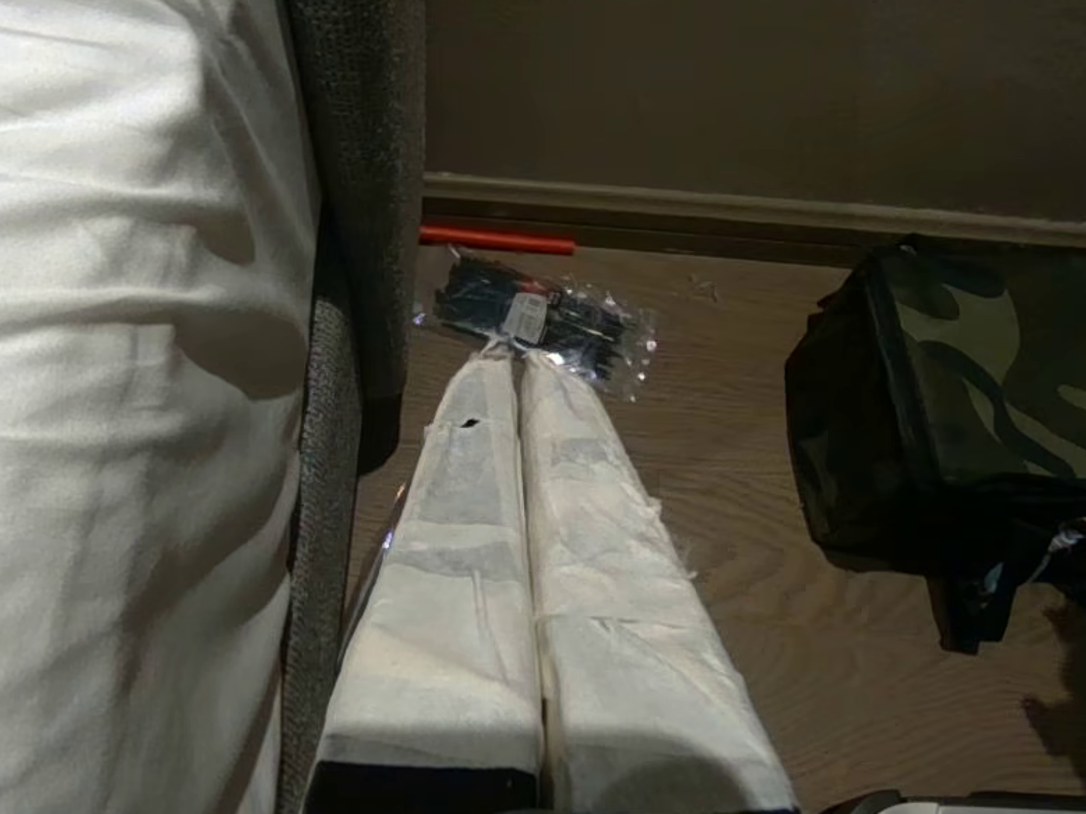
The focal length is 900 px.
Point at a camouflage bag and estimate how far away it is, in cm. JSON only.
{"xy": [1056, 389], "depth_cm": 64.8}
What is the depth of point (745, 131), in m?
0.77
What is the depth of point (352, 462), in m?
0.63
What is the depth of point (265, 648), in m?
0.37
